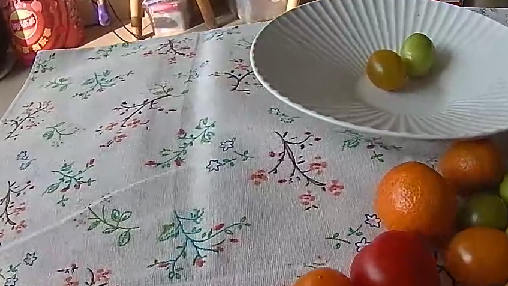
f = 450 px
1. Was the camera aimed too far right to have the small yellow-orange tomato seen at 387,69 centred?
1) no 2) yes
1) no
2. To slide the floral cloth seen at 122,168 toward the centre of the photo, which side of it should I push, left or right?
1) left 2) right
1) left
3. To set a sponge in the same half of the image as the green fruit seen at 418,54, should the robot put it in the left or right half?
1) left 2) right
2) right
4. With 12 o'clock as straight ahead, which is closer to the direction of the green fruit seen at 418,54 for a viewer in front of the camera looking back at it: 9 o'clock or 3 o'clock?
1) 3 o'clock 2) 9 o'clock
2) 9 o'clock
